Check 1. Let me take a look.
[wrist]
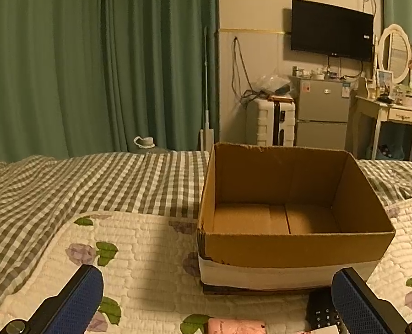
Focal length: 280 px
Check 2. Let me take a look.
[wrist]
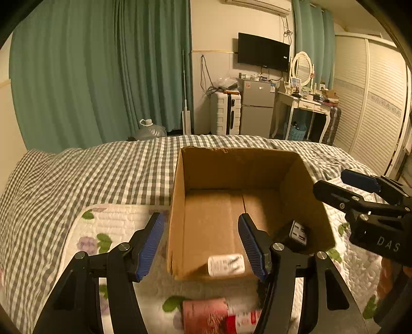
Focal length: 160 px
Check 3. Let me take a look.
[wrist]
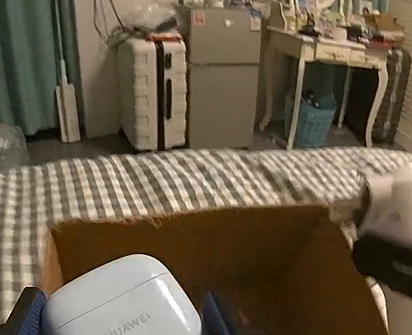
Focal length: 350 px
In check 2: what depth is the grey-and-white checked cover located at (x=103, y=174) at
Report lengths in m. 0.332
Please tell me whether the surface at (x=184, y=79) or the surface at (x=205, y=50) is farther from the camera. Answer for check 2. surface at (x=184, y=79)
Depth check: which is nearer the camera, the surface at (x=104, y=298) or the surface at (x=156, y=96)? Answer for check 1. surface at (x=104, y=298)
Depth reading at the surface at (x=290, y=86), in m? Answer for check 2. 1.517
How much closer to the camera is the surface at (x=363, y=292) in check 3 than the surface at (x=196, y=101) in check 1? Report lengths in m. 2.009
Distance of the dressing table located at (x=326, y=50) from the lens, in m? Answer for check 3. 1.789
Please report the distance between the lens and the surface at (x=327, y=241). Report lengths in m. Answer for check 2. 0.154
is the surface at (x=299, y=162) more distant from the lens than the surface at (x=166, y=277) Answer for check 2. Yes.
